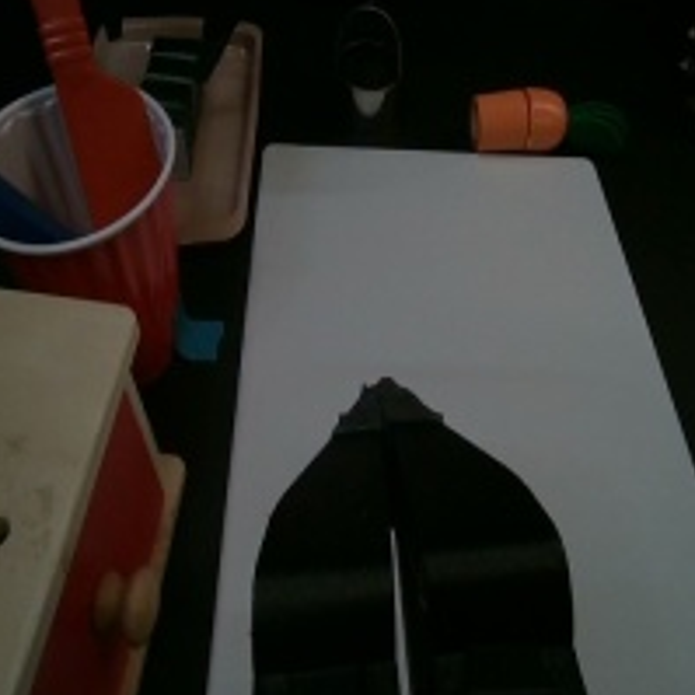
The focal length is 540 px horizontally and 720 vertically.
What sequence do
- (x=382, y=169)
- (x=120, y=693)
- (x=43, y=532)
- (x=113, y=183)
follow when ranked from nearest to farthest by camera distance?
(x=43, y=532)
(x=120, y=693)
(x=113, y=183)
(x=382, y=169)

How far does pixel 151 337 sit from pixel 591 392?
25.1cm

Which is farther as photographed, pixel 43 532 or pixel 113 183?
pixel 113 183

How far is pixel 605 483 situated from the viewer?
0.283 m

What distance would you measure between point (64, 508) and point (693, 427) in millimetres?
316

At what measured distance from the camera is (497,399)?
307mm

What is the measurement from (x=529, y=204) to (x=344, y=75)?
0.166m

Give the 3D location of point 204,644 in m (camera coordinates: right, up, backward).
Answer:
(-0.065, -0.101, -0.250)

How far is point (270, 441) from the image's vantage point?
0.295 metres

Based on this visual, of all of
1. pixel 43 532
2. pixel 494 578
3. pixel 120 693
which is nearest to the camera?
pixel 494 578

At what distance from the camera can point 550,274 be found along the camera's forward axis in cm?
35.4

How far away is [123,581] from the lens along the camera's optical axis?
21.7cm

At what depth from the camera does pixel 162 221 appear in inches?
10.38

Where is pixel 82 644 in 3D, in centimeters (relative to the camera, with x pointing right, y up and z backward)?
(-9.6, -8.0, -20.0)

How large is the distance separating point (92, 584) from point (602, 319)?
300mm

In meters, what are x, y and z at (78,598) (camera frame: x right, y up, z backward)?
(-0.095, -0.067, -0.195)

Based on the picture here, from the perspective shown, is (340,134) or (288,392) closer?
(288,392)

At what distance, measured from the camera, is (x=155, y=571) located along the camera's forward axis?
25.8cm

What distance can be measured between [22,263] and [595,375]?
0.992 ft

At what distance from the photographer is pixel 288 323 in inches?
13.15

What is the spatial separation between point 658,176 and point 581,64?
0.127 metres

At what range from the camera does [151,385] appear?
319mm

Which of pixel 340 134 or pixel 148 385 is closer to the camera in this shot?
pixel 148 385
